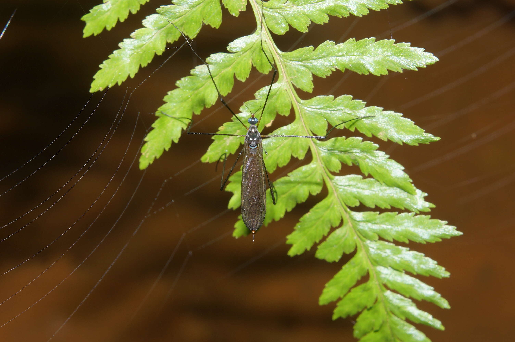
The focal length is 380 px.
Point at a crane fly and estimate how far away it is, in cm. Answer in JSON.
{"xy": [253, 156], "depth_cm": 5.3}
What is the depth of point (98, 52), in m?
0.060
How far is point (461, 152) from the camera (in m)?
0.075
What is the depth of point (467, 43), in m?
0.075
